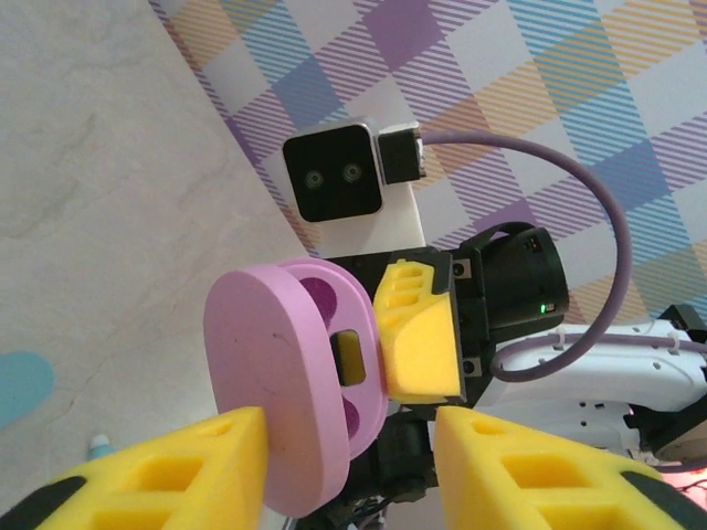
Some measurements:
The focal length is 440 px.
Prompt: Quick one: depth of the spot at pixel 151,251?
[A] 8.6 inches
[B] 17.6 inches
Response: B

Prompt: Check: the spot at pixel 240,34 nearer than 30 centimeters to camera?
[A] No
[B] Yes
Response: A

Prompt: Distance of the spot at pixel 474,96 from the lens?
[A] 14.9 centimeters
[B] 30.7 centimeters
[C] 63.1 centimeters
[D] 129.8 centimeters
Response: C

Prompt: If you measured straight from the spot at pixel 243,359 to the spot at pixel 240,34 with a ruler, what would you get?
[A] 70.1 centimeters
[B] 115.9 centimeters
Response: A

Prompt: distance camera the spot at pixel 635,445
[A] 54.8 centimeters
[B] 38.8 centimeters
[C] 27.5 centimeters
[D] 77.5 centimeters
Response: B

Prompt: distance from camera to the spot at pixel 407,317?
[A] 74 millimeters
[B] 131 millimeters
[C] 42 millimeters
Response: B

